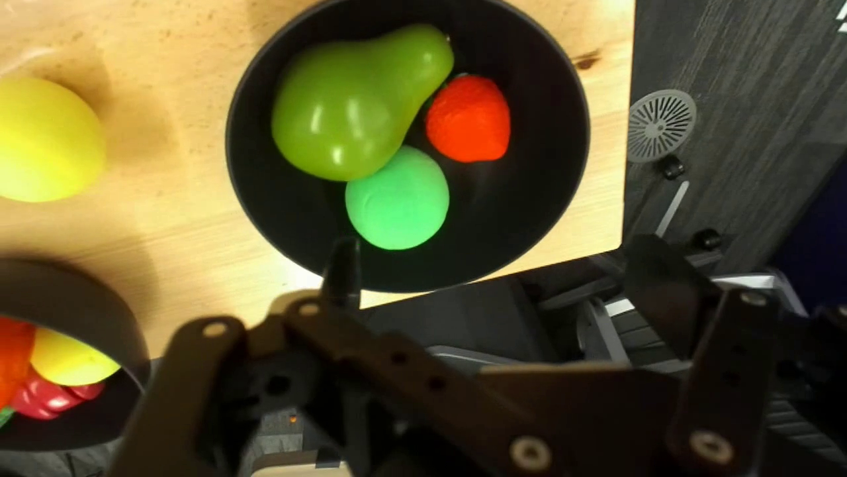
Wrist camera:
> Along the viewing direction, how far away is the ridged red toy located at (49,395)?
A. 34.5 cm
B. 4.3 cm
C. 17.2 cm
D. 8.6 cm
A
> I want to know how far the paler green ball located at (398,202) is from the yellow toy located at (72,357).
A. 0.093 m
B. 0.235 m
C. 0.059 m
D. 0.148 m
B
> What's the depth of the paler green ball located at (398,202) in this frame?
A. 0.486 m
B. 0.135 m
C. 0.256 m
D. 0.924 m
C
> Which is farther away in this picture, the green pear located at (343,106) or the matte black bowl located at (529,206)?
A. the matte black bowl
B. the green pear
A
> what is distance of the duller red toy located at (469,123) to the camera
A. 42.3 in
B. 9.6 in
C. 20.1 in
B
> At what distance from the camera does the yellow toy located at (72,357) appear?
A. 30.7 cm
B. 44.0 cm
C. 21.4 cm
A
